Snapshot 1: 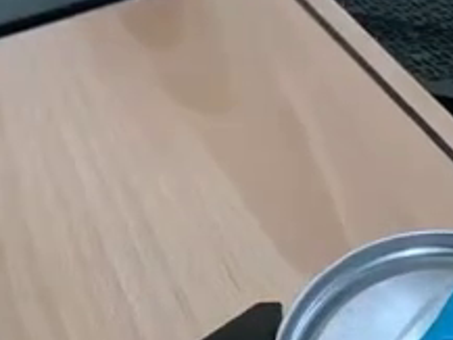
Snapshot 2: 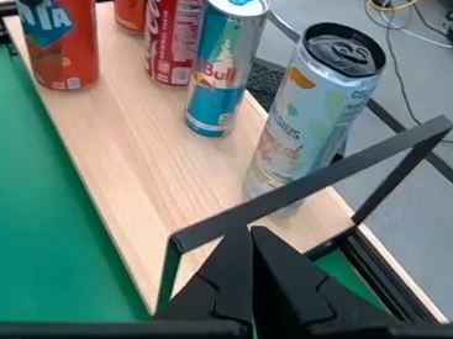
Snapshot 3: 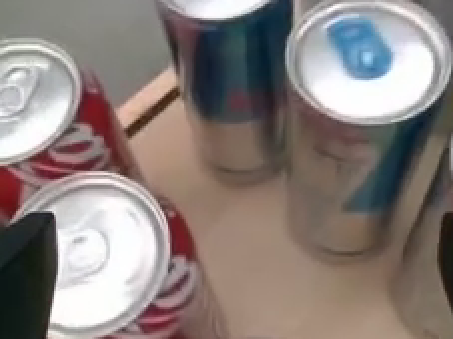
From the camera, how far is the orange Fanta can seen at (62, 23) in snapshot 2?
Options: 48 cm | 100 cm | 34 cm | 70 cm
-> 34 cm
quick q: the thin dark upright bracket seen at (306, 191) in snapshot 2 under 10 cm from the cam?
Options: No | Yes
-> No
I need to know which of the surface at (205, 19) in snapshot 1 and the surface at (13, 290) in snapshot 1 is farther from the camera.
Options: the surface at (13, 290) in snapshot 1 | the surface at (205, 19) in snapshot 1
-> the surface at (205, 19) in snapshot 1
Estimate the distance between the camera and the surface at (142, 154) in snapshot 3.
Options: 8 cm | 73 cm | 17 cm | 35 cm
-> 35 cm
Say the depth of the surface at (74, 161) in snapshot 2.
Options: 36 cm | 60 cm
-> 36 cm
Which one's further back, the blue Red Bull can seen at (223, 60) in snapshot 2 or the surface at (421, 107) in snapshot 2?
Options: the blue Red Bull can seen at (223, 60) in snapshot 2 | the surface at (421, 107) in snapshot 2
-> the surface at (421, 107) in snapshot 2
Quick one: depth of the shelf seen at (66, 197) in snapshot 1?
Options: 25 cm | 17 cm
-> 25 cm
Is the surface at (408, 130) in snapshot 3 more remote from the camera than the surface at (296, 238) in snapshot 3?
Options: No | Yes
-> No
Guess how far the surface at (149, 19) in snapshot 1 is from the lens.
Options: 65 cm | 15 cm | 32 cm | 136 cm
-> 32 cm
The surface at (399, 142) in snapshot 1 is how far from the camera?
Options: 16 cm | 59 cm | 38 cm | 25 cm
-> 25 cm
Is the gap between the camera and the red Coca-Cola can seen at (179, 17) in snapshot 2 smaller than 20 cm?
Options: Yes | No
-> No
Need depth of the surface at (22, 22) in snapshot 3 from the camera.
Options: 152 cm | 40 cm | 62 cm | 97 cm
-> 152 cm
